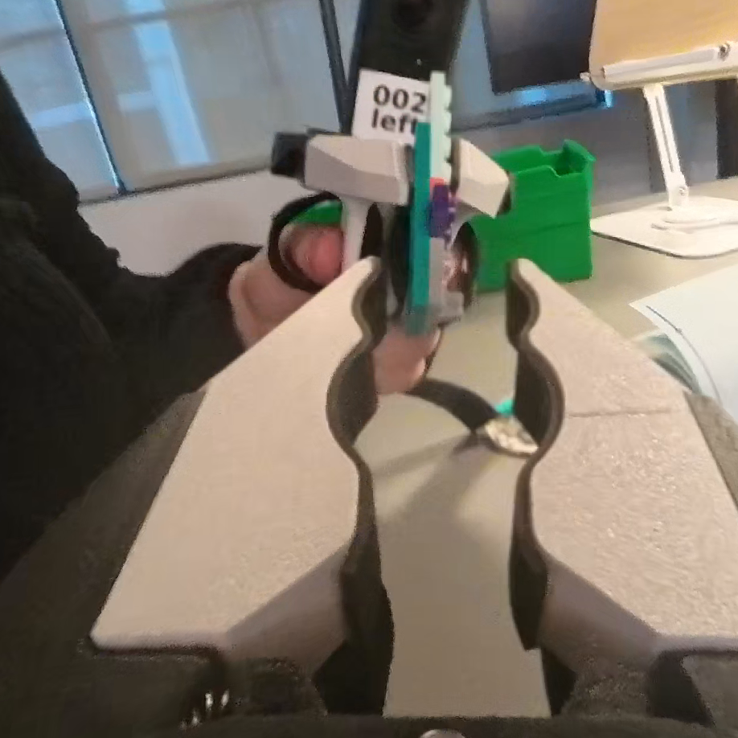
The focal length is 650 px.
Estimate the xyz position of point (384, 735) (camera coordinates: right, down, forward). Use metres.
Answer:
(0.002, 0.029, 0.055)

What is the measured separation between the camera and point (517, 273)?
0.12m

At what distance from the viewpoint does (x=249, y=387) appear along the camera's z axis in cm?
9.9

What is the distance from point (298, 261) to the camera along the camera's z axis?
25.0 cm

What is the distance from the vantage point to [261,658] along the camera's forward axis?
0.07 metres

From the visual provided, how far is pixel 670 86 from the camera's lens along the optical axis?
2.52m

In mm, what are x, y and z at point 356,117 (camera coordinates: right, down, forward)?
(-4, -115, 288)

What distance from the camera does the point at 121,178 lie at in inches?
121.51

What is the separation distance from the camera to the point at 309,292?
256mm

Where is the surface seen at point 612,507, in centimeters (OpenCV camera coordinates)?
(2.9, 1.6, 7.5)

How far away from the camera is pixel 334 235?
228mm

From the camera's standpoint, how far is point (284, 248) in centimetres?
25.9
